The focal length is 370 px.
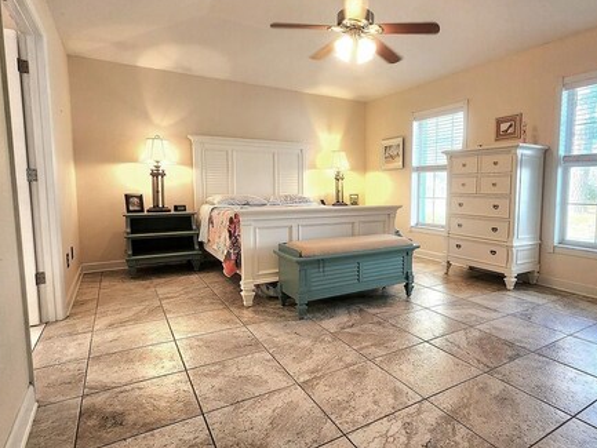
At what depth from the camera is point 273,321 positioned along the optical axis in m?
2.84

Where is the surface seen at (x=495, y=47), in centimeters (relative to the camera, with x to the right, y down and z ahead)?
(204, -181, 354)

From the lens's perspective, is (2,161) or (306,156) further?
(306,156)

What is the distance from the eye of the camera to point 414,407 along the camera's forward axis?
1.64 metres

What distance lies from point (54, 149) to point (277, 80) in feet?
9.60

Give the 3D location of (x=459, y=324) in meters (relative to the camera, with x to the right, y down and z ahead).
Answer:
(1.20, 0.75, 2.58)

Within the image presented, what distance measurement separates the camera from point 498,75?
3.83 metres

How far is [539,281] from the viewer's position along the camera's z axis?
351 centimetres

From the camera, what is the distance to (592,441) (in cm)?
132

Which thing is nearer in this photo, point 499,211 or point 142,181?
point 499,211

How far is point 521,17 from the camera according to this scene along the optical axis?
2908 millimetres

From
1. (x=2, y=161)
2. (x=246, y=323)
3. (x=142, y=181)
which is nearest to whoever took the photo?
(x=2, y=161)

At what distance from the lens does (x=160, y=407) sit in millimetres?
1821

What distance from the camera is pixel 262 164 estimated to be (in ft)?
17.6

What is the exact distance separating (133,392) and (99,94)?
3.81m

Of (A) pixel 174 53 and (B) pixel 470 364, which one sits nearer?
(B) pixel 470 364

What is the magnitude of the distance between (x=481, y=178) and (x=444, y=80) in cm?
166

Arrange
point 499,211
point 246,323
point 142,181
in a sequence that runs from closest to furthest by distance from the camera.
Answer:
1. point 246,323
2. point 499,211
3. point 142,181

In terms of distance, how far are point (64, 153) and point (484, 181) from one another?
4019mm

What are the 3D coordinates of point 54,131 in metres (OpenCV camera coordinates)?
(-1.81, -0.70, 3.13)

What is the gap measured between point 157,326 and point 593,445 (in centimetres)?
268

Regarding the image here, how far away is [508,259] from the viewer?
337cm

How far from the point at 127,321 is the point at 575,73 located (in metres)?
4.38
